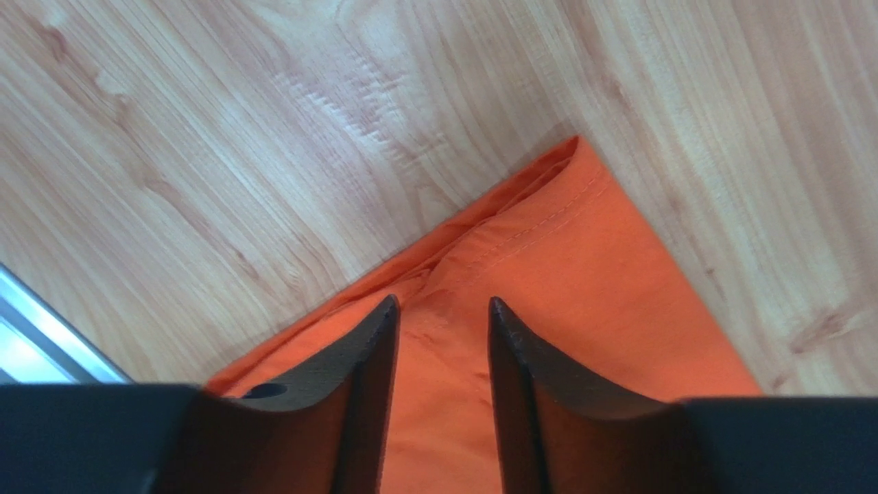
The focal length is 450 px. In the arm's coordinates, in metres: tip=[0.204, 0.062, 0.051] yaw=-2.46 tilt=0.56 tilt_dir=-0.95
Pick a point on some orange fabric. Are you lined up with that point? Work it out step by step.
Orange fabric: pixel (553, 245)
Spot straight below the gripper: (440, 265)
Error right in the image ≈ 0.048 m
Error up in the image ≈ 0.008 m
Image right, in the arm's axes = (cos(yaw), sin(yaw)) = (cos(-2.46), sin(-2.46)) = (-0.777, -0.630)
Image up, in the arm's axes = (-sin(yaw), cos(yaw)) = (0.630, -0.777)
Move = error right × image right + error up × image up = 0.048 × (-0.777, -0.630) + 0.008 × (0.630, -0.777) = (-0.032, -0.036) m
Goal = tip + move = (0.204, 0.062) + (-0.032, -0.036) = (0.172, 0.026) m
Distance to move = √((-0.032)² + (-0.036)²) = 0.048 m
Lined up (within 0.02 m)? 0.048 ≥ 0.02, so no
